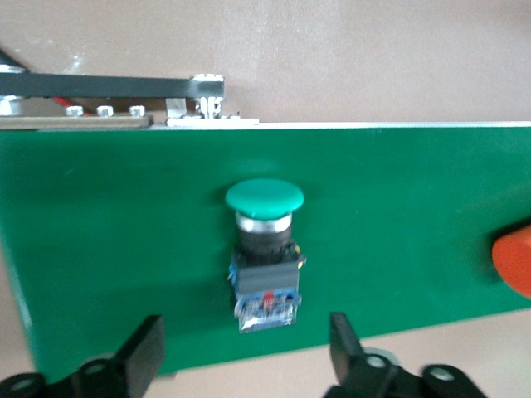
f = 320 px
Measured end to end, the green-capped button is approximately 4.1 centimetres.
Of the orange cylinder and the green-capped button, the shallower in depth is the green-capped button.
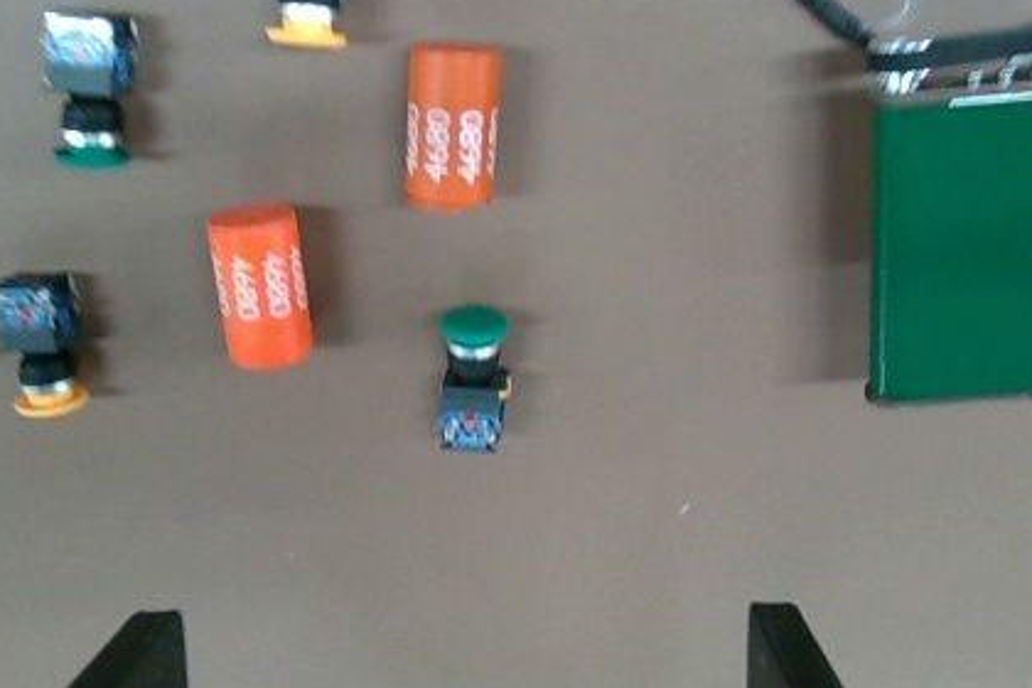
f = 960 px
Measured end to end, the orange cylinder at pixel (256, 239) is approximately 8.8 centimetres.
